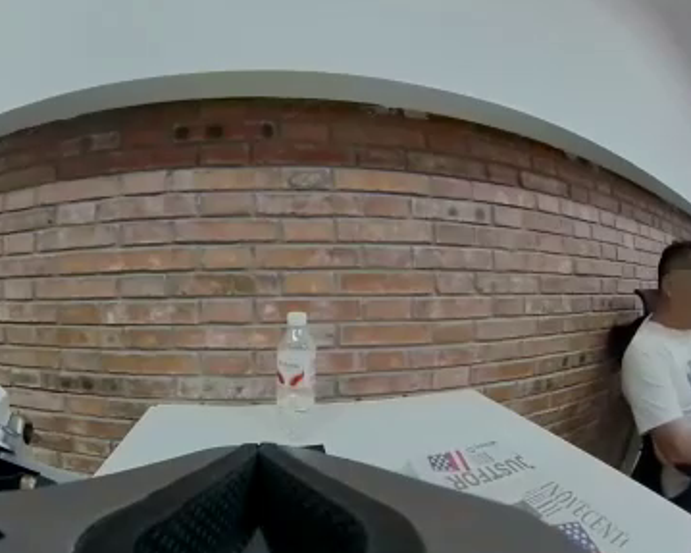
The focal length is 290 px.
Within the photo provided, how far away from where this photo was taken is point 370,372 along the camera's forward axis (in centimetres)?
67.9

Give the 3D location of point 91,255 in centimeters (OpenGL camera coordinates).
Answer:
(-56.1, 6.1, -49.4)

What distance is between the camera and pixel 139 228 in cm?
53.1

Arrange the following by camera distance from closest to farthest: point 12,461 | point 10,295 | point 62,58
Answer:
1. point 12,461
2. point 62,58
3. point 10,295

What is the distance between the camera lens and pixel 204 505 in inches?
2.38

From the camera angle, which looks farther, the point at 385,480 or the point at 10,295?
the point at 10,295

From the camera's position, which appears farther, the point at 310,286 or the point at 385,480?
the point at 310,286

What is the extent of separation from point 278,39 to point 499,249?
71.8 centimetres

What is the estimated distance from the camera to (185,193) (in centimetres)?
56.4

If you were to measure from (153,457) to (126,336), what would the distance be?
30.0 cm

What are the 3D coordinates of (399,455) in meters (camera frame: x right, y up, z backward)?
(0.105, -0.296, -0.455)

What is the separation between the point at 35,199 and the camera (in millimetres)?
445

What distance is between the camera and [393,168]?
2.311 ft

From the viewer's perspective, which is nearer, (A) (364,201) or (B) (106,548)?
(B) (106,548)

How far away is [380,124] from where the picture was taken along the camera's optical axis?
698 mm

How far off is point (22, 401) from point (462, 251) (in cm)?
122.7

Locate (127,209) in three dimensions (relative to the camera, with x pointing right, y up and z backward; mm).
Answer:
(-470, 164, -523)

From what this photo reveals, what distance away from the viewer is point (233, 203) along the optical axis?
0.595m

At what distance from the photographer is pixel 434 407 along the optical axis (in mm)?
653

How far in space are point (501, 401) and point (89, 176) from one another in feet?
4.054

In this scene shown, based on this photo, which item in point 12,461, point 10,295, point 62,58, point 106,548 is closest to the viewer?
point 106,548

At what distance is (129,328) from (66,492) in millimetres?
626

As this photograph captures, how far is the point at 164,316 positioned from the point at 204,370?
0.501 ft
